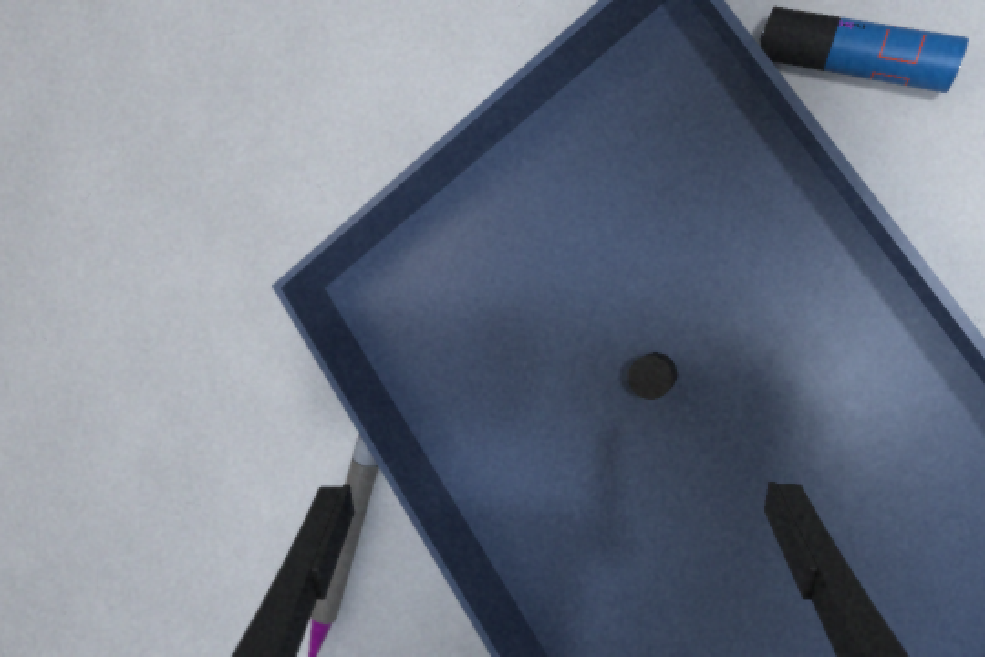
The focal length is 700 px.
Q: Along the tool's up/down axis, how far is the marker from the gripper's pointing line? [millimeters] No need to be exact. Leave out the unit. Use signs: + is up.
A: -129
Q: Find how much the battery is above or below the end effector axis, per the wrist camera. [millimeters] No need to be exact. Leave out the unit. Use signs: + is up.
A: 67
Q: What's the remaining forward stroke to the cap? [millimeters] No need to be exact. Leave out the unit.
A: 134
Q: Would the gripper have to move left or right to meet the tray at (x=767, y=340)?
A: right
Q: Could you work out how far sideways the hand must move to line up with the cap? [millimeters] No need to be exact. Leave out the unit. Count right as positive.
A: 42
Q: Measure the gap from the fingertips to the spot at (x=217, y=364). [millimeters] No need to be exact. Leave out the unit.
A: 289
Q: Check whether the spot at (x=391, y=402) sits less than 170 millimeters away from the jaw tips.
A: No
